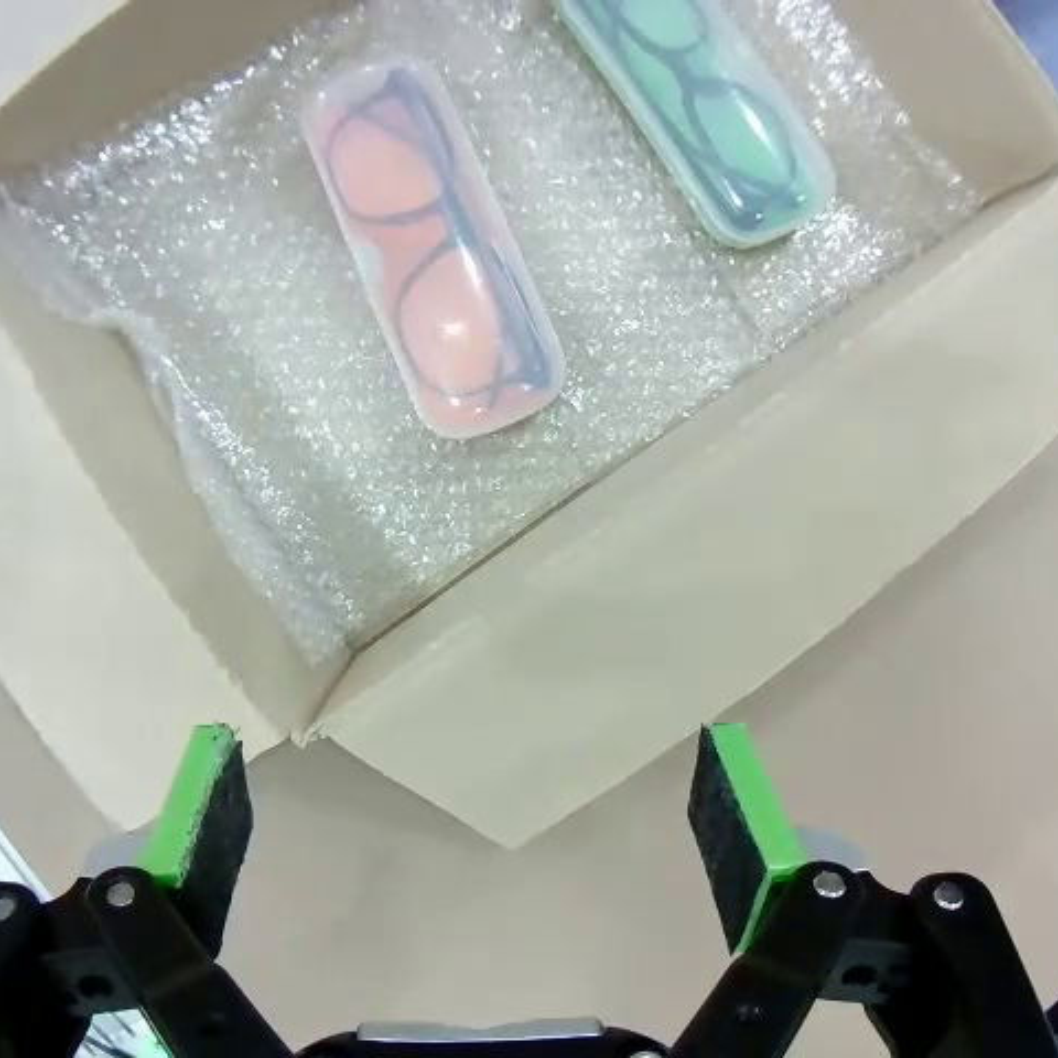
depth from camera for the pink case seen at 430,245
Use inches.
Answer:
12.3
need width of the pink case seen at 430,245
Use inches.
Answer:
2.6
